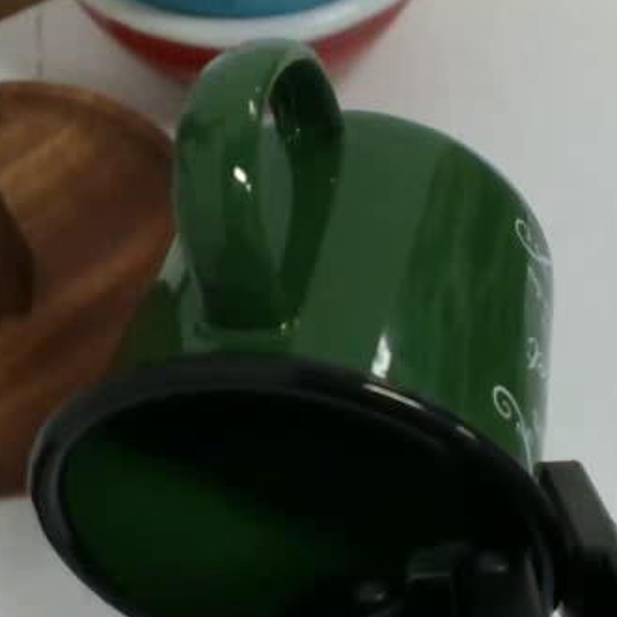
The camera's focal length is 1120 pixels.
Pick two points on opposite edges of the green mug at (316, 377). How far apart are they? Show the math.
Physical size: about 6.3 cm
Edges: (146, 302), (530, 472)
Size in the image = sqrt((530 - 146)^2 + (472 - 302)^2) = 420 px
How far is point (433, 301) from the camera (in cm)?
17.1
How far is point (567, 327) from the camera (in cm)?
38.4
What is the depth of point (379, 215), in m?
0.183
